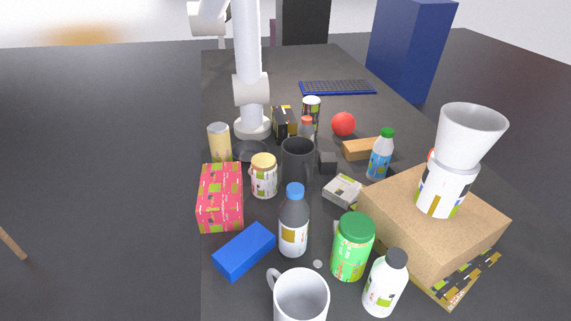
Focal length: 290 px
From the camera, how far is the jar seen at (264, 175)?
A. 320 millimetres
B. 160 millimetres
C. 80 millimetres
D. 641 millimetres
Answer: D
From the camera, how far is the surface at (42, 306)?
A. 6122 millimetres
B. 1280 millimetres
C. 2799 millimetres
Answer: B
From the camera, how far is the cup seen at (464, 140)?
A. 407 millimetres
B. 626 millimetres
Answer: A
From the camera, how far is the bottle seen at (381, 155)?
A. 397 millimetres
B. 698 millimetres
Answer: B
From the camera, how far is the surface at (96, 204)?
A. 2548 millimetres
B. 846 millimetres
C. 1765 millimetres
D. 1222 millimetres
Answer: C
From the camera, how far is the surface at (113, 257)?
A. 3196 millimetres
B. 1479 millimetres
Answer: B
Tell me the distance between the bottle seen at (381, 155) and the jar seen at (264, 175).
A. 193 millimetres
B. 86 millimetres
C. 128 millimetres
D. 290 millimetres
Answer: D
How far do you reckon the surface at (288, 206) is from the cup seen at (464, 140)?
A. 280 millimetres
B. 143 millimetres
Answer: A
